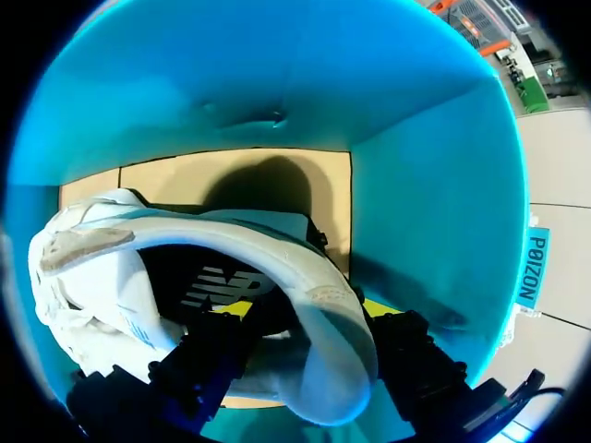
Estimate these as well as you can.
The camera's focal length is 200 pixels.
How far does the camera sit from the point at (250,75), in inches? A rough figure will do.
2 in.

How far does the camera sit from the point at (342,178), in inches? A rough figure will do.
6 in.

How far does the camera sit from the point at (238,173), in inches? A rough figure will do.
5 in.

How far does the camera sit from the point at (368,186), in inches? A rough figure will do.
5 in.

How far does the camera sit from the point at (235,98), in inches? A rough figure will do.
3 in.

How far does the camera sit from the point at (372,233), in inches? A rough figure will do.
5 in.

